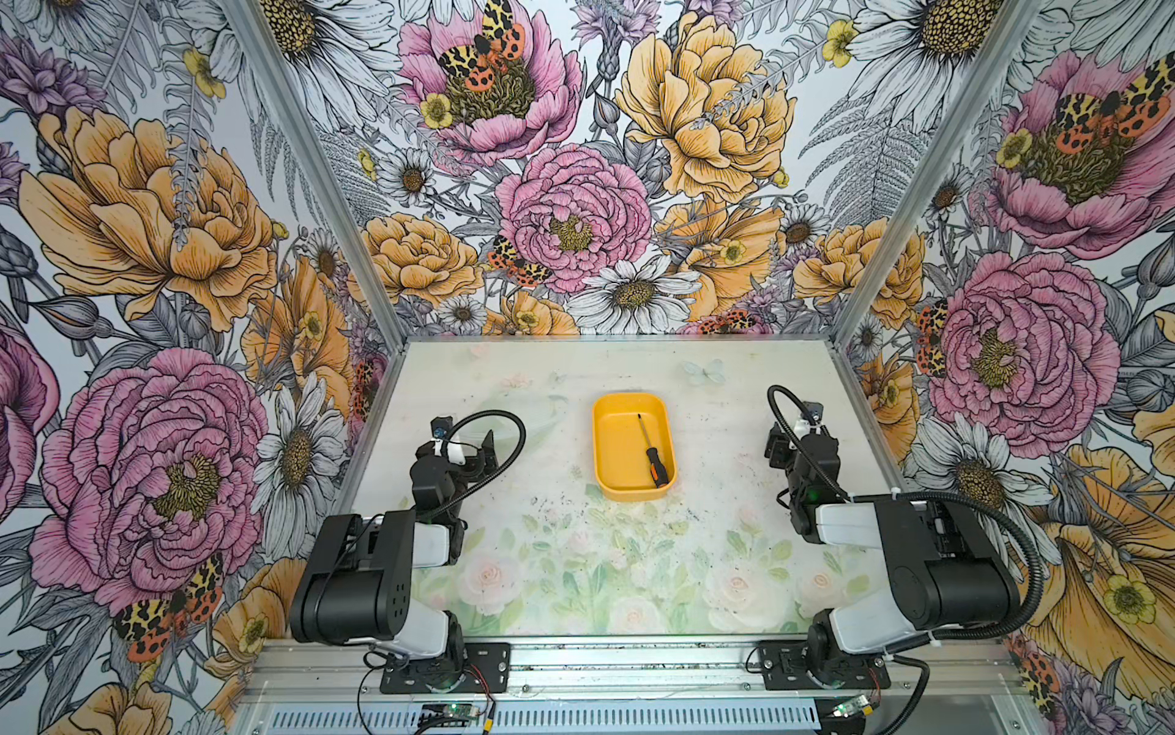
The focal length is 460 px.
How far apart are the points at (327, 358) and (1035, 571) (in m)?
1.131
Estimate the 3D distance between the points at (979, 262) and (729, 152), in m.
0.492
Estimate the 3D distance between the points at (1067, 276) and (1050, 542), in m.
0.395
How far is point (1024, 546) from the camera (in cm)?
43.5
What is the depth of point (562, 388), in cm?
114.5
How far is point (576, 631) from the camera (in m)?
0.799
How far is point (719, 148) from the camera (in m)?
0.908
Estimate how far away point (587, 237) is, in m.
1.054
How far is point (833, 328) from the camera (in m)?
1.269
